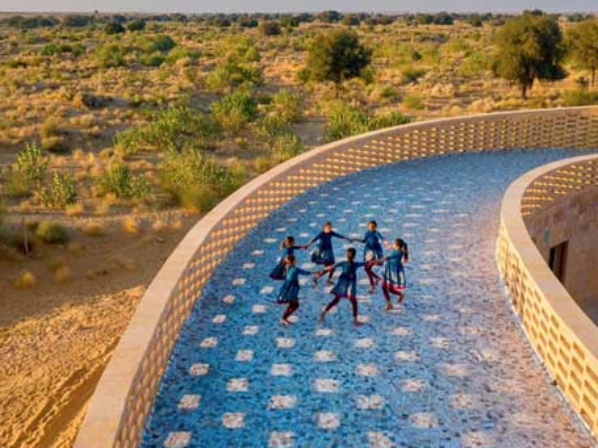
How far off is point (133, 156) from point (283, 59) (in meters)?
30.2

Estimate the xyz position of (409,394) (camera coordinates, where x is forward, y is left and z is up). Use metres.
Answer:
(6.95, -1.07, -1.66)

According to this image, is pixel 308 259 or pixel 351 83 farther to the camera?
pixel 351 83

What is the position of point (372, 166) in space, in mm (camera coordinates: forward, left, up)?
(16708, -1730, 1368)

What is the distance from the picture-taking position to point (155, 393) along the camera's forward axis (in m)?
6.79

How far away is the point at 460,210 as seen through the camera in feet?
43.3

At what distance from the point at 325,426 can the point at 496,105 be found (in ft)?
90.4

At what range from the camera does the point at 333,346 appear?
7995 millimetres

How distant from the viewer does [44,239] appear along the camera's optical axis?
1687cm

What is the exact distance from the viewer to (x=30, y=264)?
1598 centimetres

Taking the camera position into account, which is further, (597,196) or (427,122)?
(427,122)

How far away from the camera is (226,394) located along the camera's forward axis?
272 inches

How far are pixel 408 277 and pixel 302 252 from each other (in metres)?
1.71

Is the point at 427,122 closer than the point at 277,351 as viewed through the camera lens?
No

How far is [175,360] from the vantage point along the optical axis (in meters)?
7.50

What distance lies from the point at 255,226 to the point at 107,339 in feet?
11.6

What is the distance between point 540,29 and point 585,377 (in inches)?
1263

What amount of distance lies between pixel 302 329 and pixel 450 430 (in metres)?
2.51

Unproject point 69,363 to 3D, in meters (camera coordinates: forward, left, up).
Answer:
(11.90, 3.94, -2.39)

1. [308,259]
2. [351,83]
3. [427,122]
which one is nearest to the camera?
[308,259]

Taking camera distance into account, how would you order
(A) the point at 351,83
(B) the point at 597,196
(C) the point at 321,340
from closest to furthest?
1. (C) the point at 321,340
2. (B) the point at 597,196
3. (A) the point at 351,83

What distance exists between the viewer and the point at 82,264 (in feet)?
53.2

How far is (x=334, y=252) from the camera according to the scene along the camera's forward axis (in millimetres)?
10827
